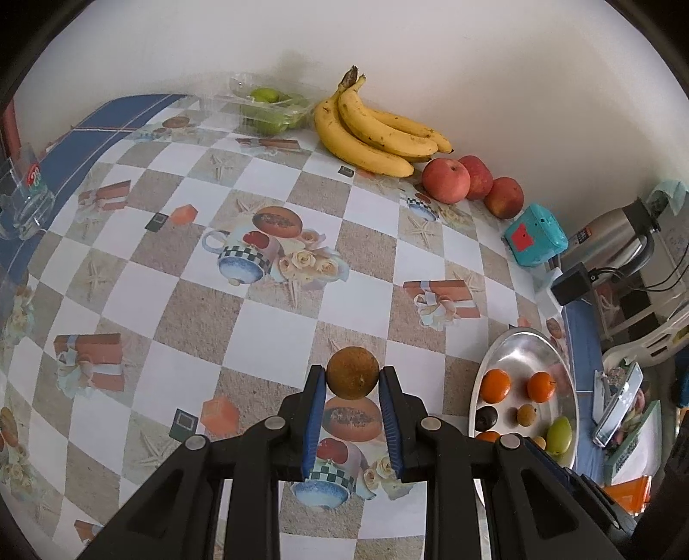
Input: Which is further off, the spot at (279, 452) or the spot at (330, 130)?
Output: the spot at (330, 130)
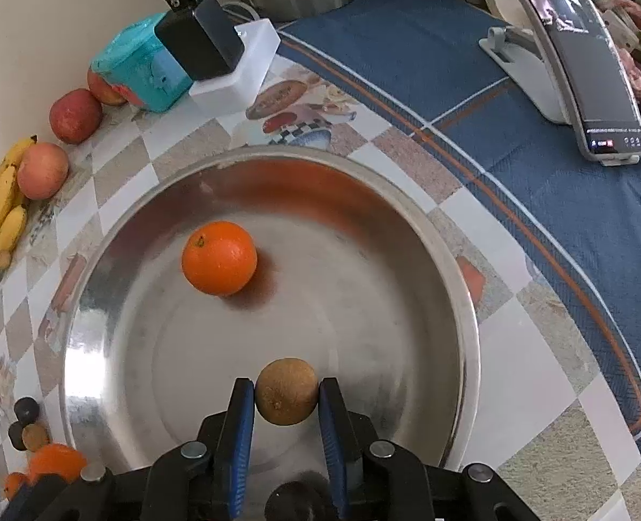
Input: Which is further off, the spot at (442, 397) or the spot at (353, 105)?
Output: the spot at (353, 105)
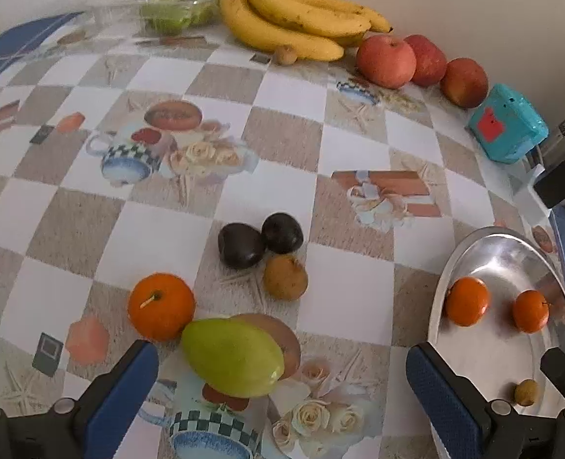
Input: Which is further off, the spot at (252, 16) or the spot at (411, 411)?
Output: the spot at (252, 16)
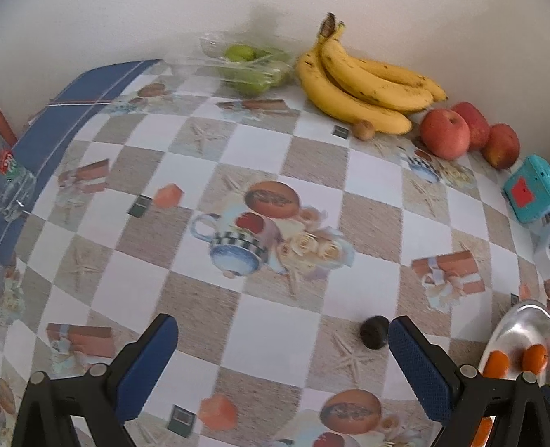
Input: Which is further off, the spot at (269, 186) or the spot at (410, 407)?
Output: the spot at (269, 186)
